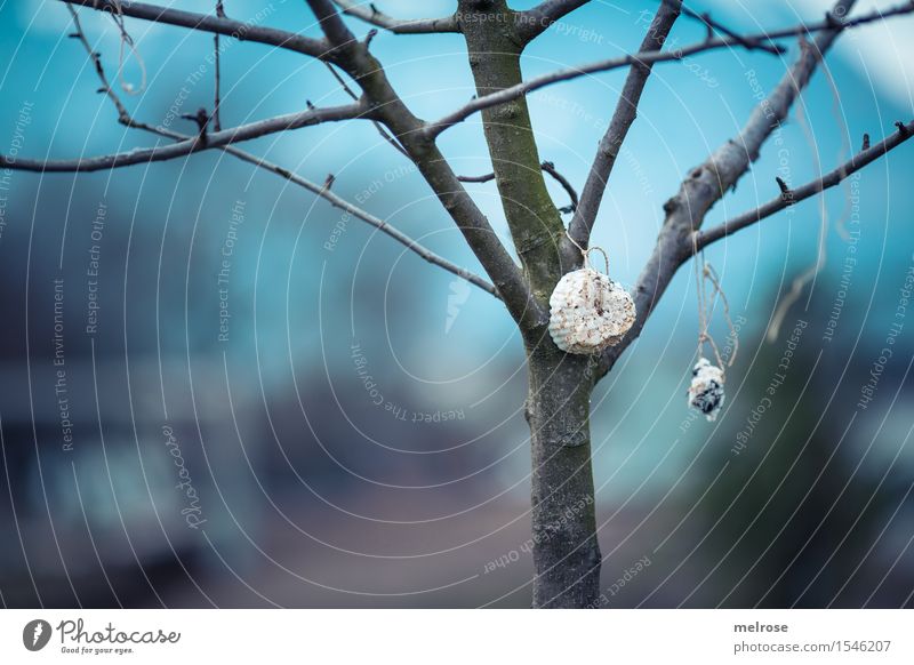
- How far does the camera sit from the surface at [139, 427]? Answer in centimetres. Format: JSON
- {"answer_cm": 115}
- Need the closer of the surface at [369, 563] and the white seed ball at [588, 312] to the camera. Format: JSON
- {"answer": "white seed ball at [588, 312]"}
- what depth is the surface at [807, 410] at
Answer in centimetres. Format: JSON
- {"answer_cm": 130}
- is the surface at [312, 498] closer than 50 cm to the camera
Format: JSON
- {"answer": false}
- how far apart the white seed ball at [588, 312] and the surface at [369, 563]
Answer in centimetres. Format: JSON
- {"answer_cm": 42}
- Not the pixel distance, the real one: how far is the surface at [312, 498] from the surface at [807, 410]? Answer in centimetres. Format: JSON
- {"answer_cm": 56}
